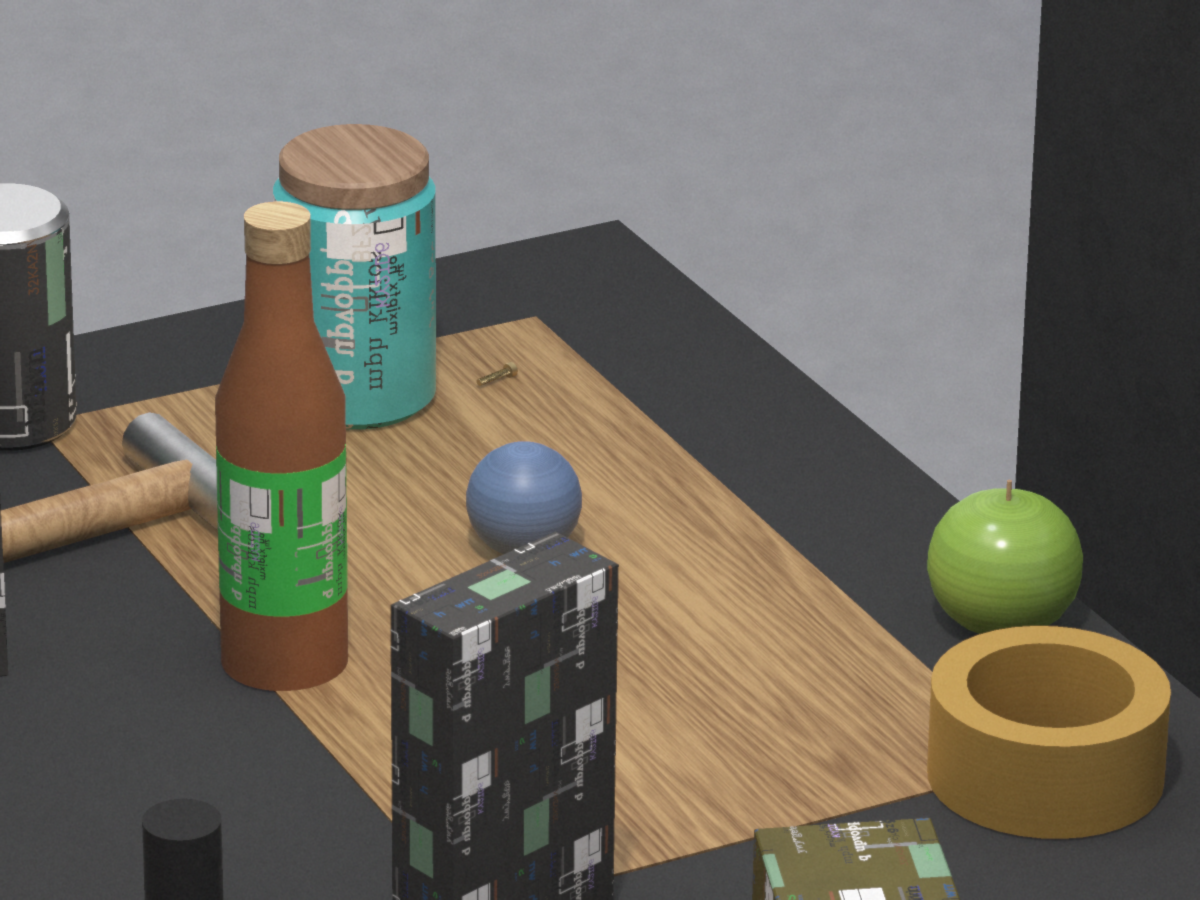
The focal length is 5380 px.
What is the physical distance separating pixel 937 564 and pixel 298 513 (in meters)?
0.309

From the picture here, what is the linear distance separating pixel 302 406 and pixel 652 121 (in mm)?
2820

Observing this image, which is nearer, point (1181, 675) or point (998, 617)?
point (998, 617)

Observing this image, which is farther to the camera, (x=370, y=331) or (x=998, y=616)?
(x=370, y=331)

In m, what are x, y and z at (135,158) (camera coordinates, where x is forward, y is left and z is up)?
(5.154, 0.445, 0.279)

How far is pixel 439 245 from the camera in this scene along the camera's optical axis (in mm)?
4992

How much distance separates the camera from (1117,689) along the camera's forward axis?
2453 millimetres

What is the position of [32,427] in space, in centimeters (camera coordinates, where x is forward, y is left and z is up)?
(271.3, 28.6, 1.1)

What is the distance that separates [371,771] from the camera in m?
2.448

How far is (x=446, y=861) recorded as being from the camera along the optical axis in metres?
2.262

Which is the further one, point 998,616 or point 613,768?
point 998,616

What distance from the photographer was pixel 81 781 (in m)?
2.440

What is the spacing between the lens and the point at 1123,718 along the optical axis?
7.886 feet

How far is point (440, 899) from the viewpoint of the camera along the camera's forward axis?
2274 mm

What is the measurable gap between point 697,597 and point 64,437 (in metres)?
0.357

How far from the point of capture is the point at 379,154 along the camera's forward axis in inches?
106.73

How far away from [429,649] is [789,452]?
0.542 m
